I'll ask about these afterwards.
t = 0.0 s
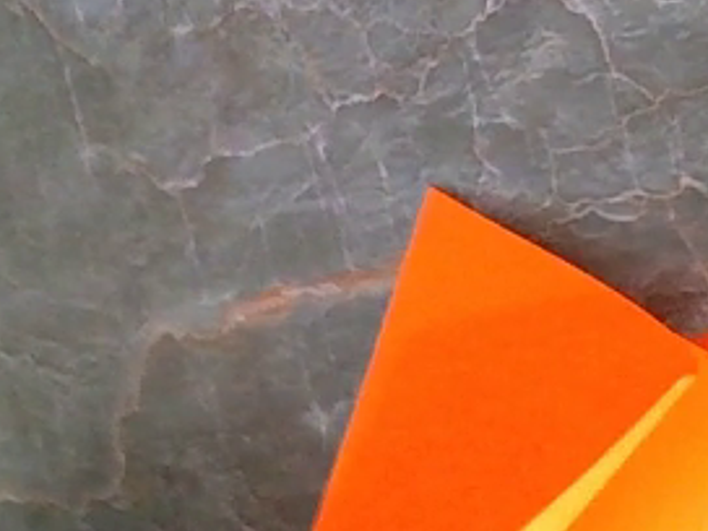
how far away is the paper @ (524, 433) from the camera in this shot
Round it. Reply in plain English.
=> From the viewpoint of this photo, the paper @ (524, 433) is 7 inches away.
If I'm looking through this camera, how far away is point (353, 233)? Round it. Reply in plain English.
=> In camera coordinates, point (353, 233) has a depth of 8 inches.
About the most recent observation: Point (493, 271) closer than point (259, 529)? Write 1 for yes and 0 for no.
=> 1
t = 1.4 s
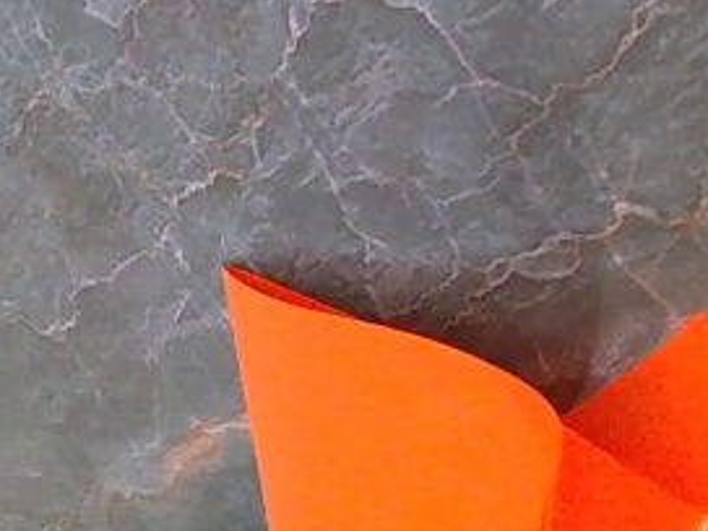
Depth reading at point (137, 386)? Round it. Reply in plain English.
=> The distance between the lens and point (137, 386) is 7 inches.
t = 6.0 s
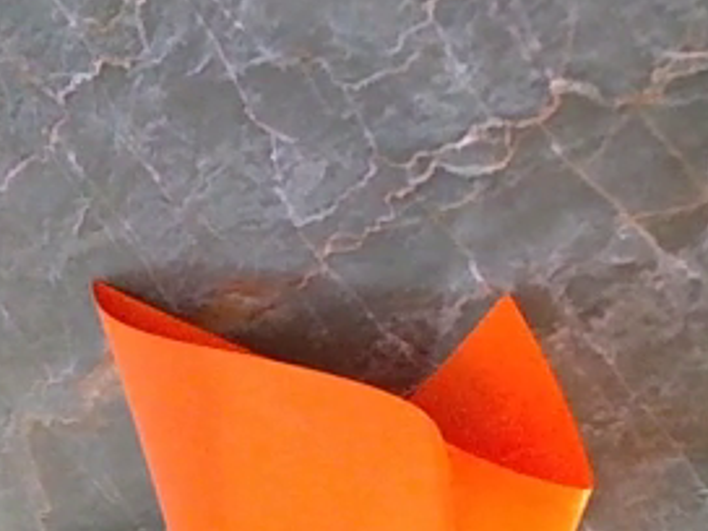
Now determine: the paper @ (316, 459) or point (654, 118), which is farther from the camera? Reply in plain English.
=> Of the pair the paper @ (316, 459) and point (654, 118), the one farther out is the paper @ (316, 459).
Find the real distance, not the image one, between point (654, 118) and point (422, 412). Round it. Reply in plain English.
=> The Euclidean distance from point (654, 118) to point (422, 412) measures 2 inches.
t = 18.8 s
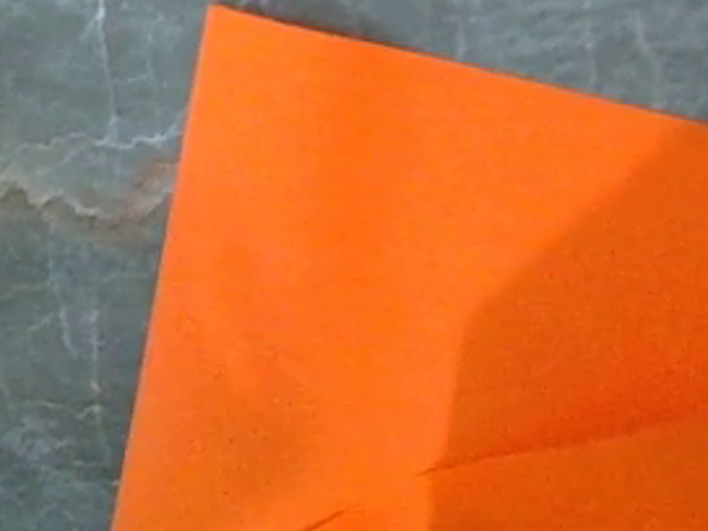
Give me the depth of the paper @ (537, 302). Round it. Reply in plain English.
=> Looking through the camera, the paper @ (537, 302) is about 3 inches away.
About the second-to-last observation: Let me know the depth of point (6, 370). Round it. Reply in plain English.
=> The distance from the camera to point (6, 370) is 7 inches.
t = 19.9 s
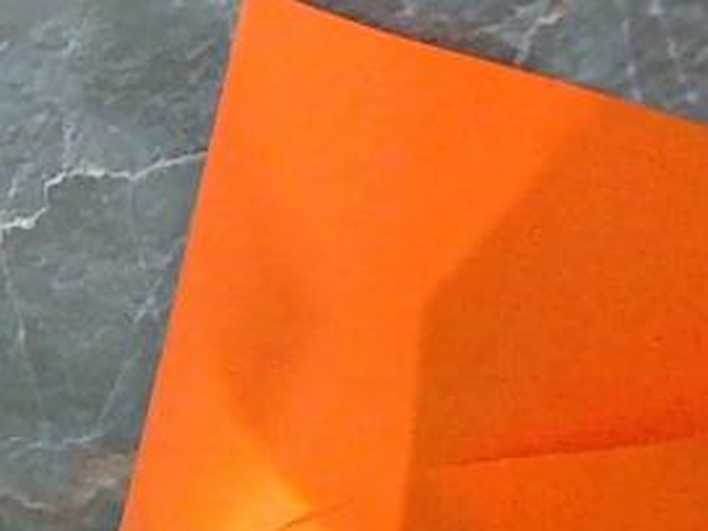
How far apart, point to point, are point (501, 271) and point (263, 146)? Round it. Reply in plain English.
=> The distance of point (501, 271) from point (263, 146) is about 1 inch.
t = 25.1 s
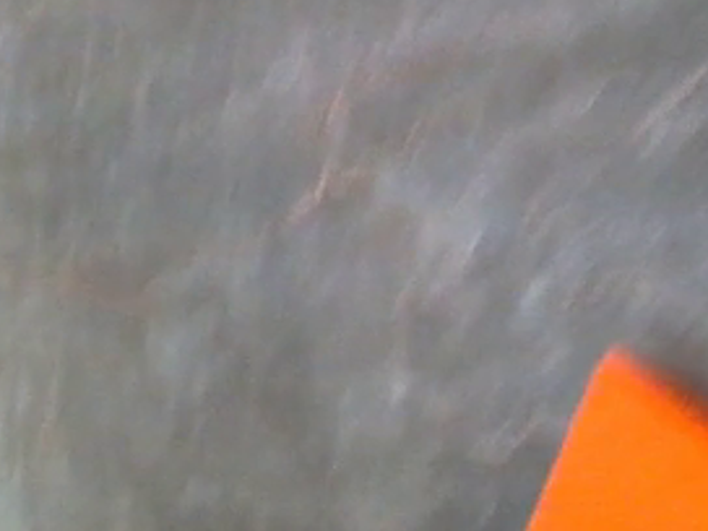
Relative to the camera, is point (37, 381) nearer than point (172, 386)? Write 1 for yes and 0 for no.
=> 0
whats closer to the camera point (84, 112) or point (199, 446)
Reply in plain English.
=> When point (84, 112) and point (199, 446) are compared by distance to the camera, the closer is point (199, 446).
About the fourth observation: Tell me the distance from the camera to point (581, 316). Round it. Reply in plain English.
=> From where the picture was taken, point (581, 316) is about 3 inches away.
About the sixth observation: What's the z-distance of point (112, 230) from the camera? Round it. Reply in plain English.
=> Point (112, 230) sits 12 inches from the camera.
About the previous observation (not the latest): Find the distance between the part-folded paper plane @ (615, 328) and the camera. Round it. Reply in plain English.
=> The distance from the camera to the part-folded paper plane @ (615, 328) comes out to 3 inches.
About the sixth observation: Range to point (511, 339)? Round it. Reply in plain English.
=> The depth of point (511, 339) is 8 inches.
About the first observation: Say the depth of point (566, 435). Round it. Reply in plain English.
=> The camera depth at point (566, 435) is 7 inches.
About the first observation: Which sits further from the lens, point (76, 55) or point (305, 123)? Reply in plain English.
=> Ranking point (305, 123) and point (76, 55) by depth, the farther comes out as point (76, 55).
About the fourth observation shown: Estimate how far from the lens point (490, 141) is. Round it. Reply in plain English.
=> The distance between the lens and point (490, 141) is 3 inches.
